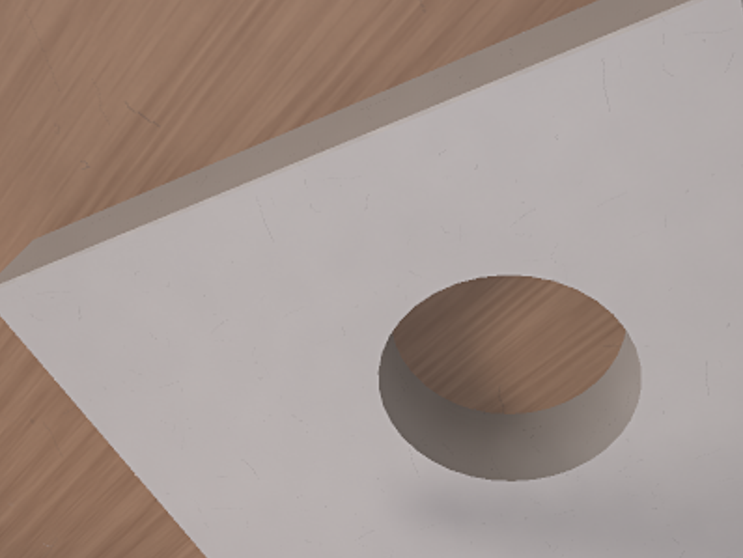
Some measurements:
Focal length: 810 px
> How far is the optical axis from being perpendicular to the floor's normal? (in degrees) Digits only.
57
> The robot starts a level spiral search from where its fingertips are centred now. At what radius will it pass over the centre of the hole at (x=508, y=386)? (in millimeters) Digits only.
23
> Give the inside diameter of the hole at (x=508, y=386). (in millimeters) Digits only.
43
